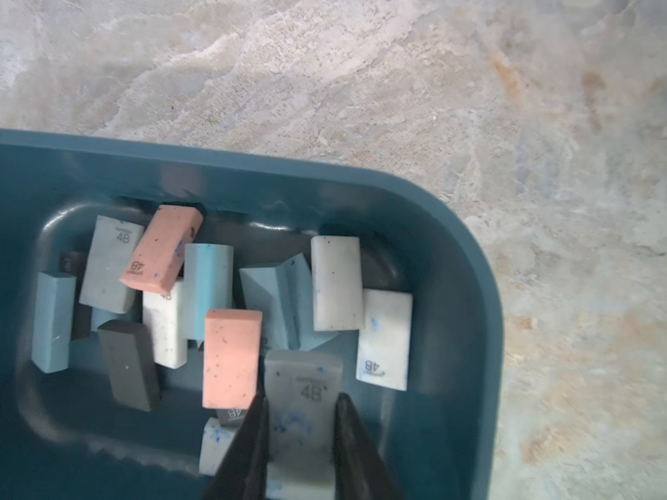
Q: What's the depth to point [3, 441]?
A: 13.3 centimeters
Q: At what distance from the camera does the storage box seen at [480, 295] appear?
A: 9.5 centimeters
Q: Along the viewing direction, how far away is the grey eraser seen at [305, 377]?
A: 8.7 centimeters
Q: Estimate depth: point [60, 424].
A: 15.0 centimeters
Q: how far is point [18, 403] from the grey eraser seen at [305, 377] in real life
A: 18.9 centimeters
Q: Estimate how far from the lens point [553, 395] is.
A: 16.2 centimeters
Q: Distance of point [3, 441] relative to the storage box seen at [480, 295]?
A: 24.2 centimeters
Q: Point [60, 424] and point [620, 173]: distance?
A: 33.9 centimeters
